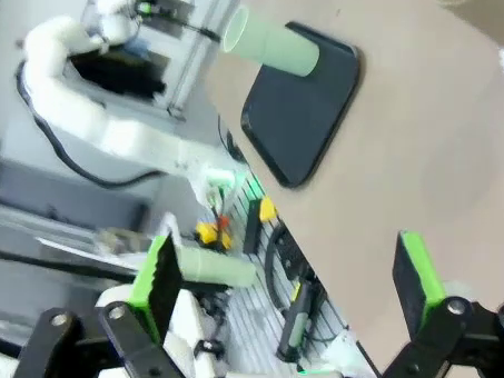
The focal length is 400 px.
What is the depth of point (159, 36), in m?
4.110
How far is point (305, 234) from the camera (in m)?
0.604
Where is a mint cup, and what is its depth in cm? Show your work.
Position in the image: (257, 39)
Edge pixels: (227, 25), (313, 69)
Size in pixels = √((313 − 227)² + (69 − 25)²) = 97 px
Actual size ≈ 17.3 cm
Depth = focal length × actual size ÷ size in pixels = 400 × 17.3 ÷ 97 = 71.3 cm
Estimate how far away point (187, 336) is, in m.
1.036
